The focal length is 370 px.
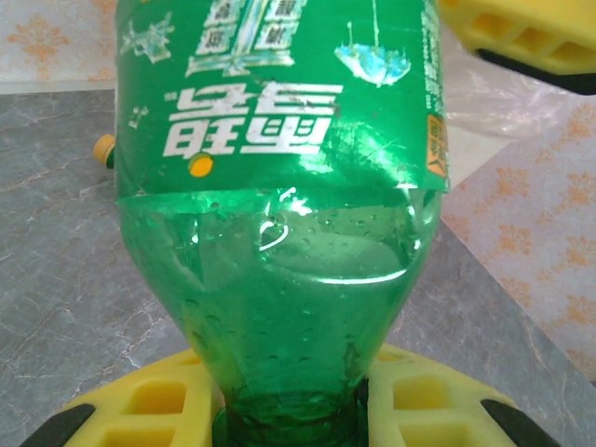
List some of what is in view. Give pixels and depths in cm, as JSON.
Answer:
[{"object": "green plastic bottle", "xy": [279, 187], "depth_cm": 5.2}]

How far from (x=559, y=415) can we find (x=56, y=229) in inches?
23.53

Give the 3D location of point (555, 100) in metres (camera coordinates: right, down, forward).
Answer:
(0.175, -0.083, 0.242)

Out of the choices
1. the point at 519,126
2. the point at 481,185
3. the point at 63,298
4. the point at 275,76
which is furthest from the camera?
the point at 481,185

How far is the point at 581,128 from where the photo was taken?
490 mm

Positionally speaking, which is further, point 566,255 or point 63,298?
point 566,255

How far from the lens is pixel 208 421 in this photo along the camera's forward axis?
59mm

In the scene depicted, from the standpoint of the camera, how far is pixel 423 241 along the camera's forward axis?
6.1 centimetres

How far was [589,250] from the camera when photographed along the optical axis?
0.521m

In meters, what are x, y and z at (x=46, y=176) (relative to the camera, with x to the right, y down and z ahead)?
(-0.242, -0.047, 0.356)

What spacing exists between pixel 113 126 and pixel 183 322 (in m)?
0.439

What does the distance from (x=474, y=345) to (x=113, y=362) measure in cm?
41.1

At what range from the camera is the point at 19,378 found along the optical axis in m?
0.255

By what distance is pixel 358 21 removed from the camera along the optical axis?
0.172 feet

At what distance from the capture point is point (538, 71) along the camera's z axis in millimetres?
109

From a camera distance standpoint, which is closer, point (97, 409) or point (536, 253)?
point (97, 409)

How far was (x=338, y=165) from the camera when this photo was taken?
0.053 metres

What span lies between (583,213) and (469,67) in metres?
0.434
